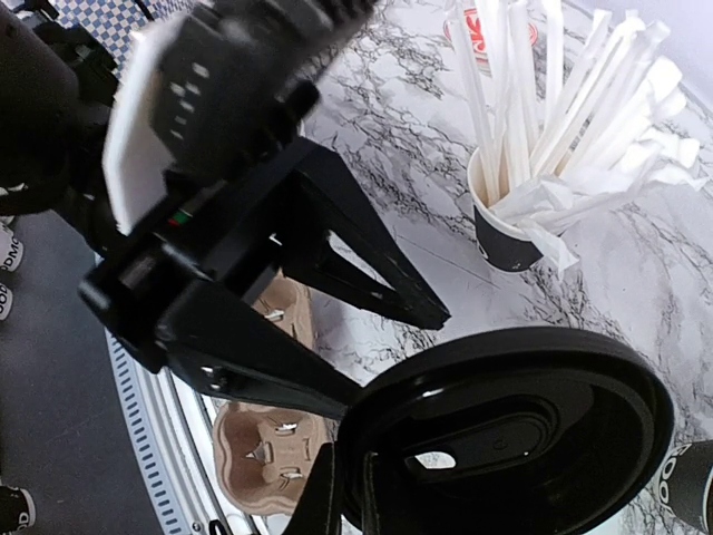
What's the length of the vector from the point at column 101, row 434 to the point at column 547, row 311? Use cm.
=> 50.7 centimetres.
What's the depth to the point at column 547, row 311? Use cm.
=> 30.8 centimetres.
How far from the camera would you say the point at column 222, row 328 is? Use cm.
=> 9.9 centimetres.
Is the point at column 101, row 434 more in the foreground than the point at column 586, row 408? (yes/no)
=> No.
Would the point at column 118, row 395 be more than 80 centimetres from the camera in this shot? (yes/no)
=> No.
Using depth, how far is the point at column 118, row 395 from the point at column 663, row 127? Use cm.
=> 53.2 centimetres.
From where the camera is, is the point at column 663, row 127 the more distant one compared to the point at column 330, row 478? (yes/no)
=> Yes.
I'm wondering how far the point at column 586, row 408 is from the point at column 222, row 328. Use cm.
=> 9.9 centimetres.
